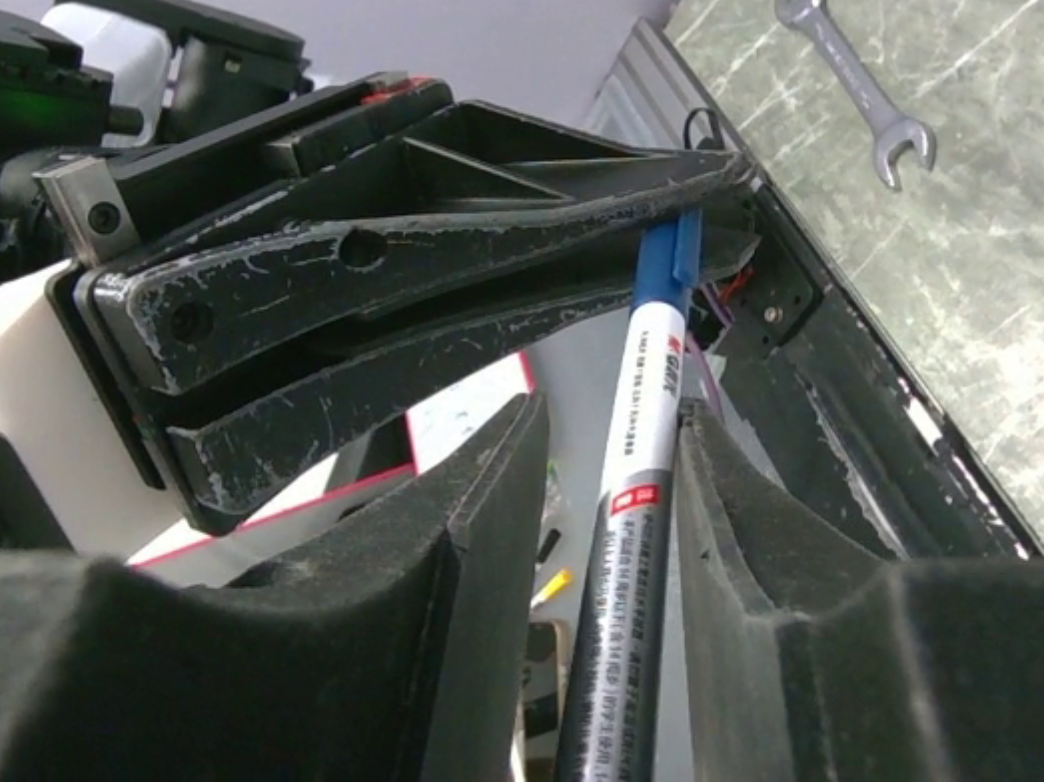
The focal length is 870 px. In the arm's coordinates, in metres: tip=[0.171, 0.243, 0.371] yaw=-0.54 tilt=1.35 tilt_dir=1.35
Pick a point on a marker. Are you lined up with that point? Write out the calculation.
Marker: pixel (611, 651)
Going straight down, the gripper lands at: (624, 409)
Offset right in the picture: about 0.017 m
Offset up in the picture: about -0.038 m
Picture right, in the arm's axes = (cos(yaw), sin(yaw)) = (cos(-0.54), sin(-0.54)) = (0.858, -0.514)
Picture up, in the arm's axes = (-sin(yaw), cos(yaw)) = (0.514, 0.858)
Move = offset right * picture right + offset up * picture up = 0.017 * (0.858, -0.514) + (-0.038) * (0.514, 0.858) = (-0.005, -0.041) m
Goal = tip + move = (0.171, 0.243) + (-0.005, -0.041) = (0.166, 0.202) m
Distance to move = sqrt((-0.005)^2 + (-0.041)^2) = 0.041 m
Lined up (within 0.02 m)? 0.041 >= 0.02, so no
